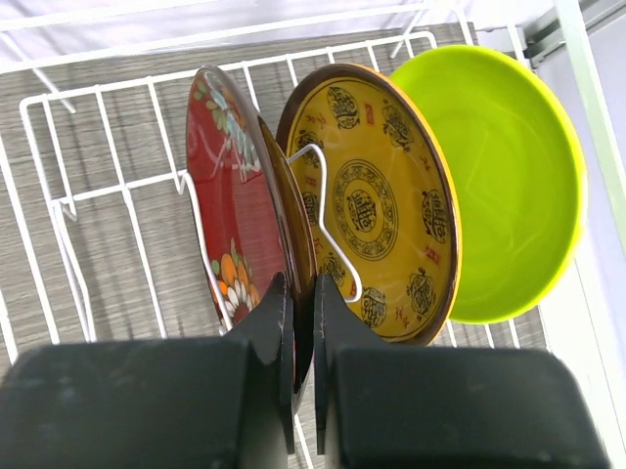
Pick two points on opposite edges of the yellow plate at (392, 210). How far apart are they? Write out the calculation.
True size ~ 13.4 cm
Edge pixels: (324, 66), (439, 329)
Apparent size = sqrt((439 - 324)**2 + (329 - 66)**2) = 287 px
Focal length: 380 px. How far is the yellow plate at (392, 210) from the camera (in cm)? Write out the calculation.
Depth = focal length * true size / apparent size = 380 * 13.4 / 287 = 17.7 cm
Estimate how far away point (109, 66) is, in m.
0.248
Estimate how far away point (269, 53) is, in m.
0.273
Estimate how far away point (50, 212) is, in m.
0.237
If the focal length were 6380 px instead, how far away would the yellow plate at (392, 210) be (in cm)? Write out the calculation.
Depth = focal length * true size / apparent size = 6380 * 13.4 / 287 = 297.9 cm
